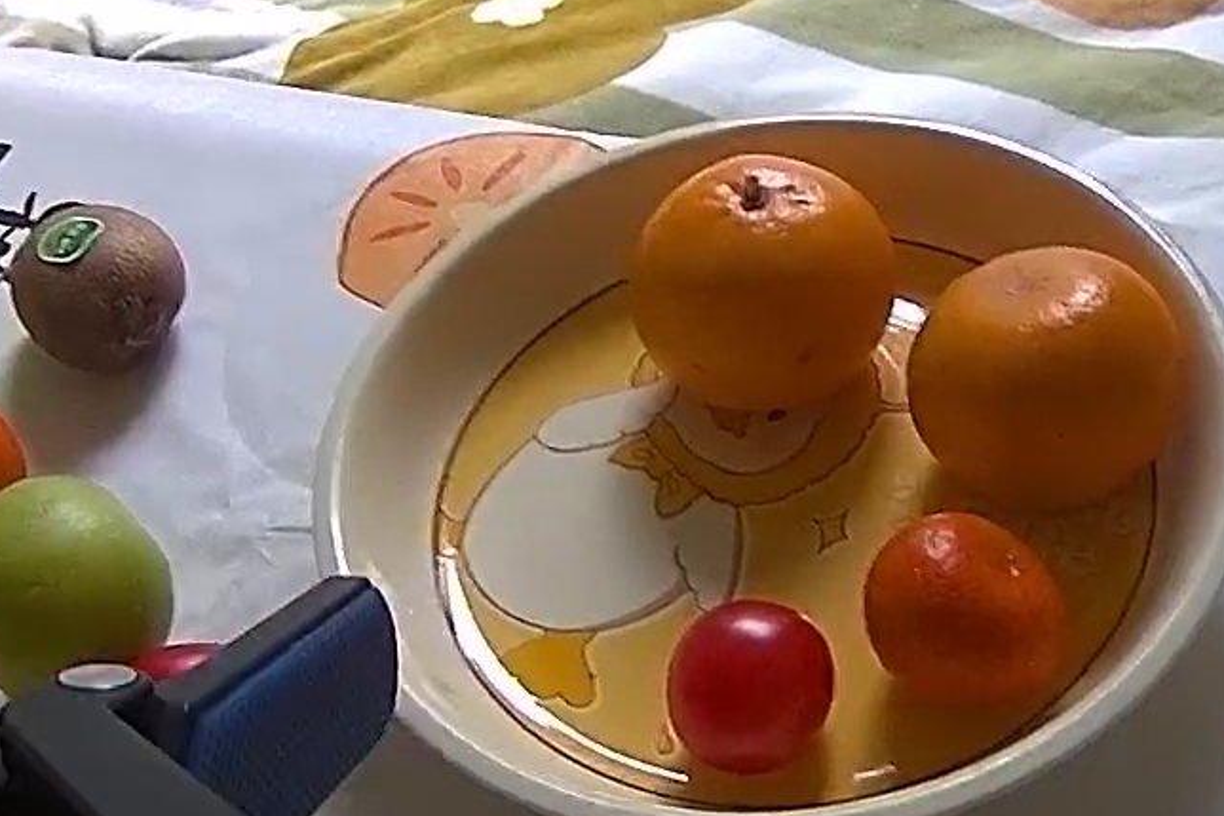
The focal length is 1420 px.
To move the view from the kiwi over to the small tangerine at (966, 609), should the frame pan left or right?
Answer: right
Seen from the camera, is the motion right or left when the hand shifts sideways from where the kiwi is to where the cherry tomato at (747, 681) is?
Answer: right
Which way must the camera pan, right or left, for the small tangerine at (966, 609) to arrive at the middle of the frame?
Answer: right
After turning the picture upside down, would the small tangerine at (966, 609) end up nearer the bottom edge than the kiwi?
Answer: no
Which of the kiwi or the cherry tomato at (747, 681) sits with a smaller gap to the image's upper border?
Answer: the kiwi
